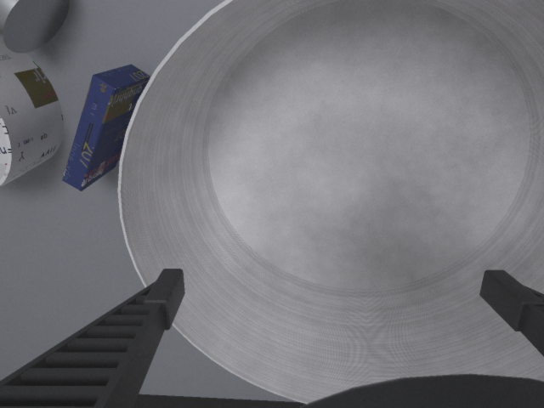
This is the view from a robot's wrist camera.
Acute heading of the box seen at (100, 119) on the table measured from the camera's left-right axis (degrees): 59
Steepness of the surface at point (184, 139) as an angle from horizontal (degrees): 81
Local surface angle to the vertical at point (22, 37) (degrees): 0
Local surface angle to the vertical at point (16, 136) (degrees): 0
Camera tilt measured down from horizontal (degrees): 59
